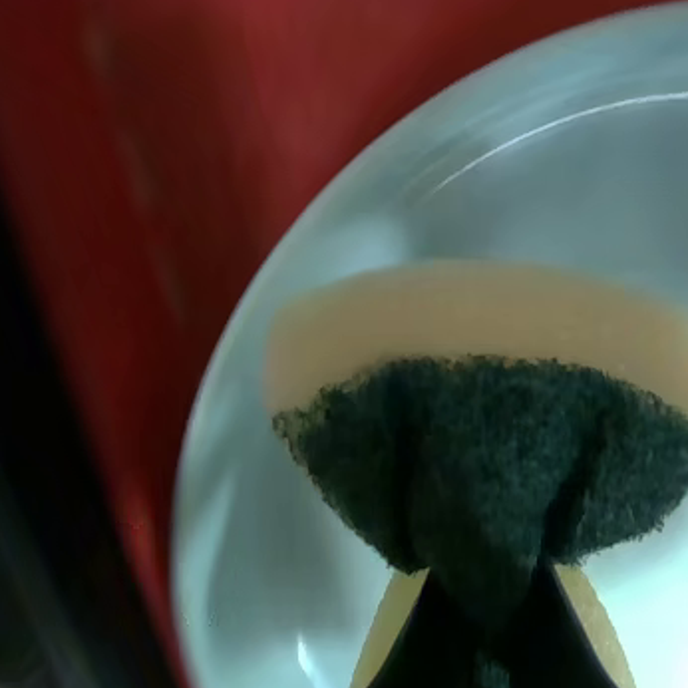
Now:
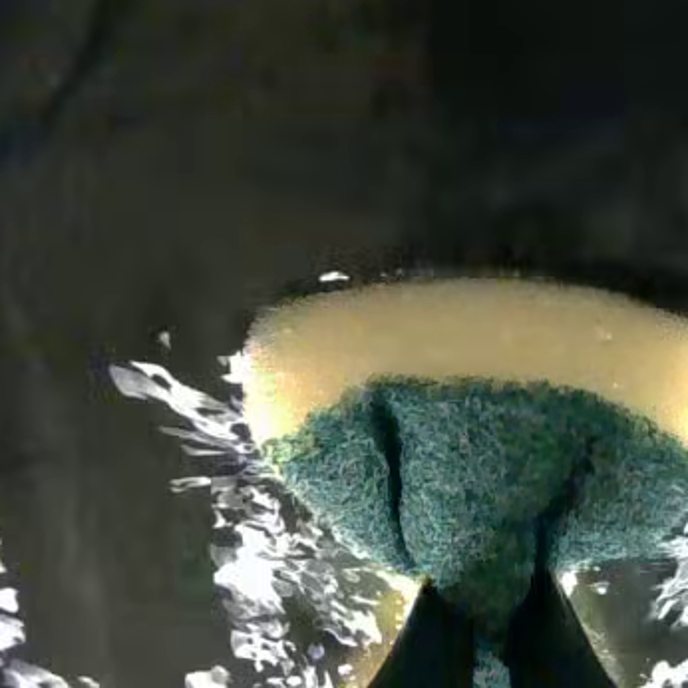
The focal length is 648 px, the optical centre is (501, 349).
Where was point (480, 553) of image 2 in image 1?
moved
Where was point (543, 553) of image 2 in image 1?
on the gripper
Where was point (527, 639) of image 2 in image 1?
on the gripper
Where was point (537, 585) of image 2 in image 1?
on the gripper
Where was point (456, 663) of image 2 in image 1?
on the gripper
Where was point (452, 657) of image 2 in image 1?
on the gripper
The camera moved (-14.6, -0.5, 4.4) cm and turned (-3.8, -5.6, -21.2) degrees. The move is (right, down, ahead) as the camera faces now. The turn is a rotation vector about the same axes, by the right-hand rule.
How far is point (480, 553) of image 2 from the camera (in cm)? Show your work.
Match in image 1: it moved, so can't triangulate
Depth ≈ 8.5 cm
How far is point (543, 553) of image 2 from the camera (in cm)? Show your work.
Match in image 1: it moves with the camera, so can't triangulate
Depth ≈ 8.8 cm
